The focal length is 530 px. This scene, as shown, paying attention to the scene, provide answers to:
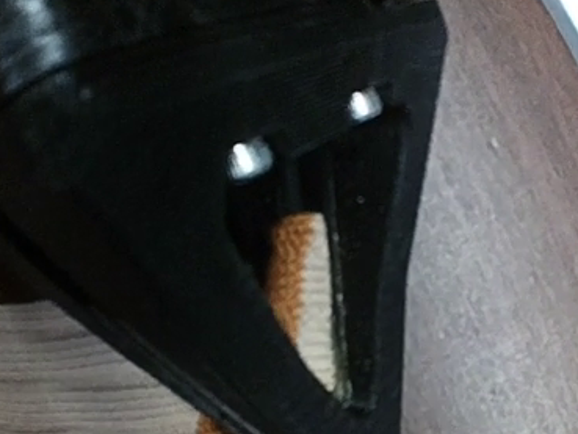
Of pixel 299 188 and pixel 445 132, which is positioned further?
pixel 445 132

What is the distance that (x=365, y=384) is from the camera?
8.3cm

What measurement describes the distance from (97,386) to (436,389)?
0.08 m

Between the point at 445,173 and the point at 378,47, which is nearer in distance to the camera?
the point at 378,47

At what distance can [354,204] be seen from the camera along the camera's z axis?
8.3 centimetres

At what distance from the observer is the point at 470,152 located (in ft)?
0.39

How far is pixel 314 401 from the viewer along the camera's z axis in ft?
0.24

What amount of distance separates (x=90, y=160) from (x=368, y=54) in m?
0.04

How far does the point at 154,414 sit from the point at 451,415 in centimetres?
6.6

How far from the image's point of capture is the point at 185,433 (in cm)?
10.6

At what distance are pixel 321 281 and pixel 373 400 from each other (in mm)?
22

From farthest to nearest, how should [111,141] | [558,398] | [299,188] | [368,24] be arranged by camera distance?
[558,398] → [299,188] → [368,24] → [111,141]

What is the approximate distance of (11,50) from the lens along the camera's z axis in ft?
0.12

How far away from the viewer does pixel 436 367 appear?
11.0cm

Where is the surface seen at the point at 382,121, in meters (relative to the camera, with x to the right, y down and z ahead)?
(0.014, -0.015, 0.079)

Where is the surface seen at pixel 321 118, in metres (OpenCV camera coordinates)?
(0.004, -0.011, 0.059)

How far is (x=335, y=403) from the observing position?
77 mm

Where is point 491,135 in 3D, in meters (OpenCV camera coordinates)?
(0.048, -0.021, 0.121)

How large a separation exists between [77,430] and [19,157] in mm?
92

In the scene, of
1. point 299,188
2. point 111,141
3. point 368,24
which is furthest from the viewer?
point 299,188

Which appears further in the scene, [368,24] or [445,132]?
[445,132]

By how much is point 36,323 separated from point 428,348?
0.300 ft

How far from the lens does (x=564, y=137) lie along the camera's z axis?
120 mm
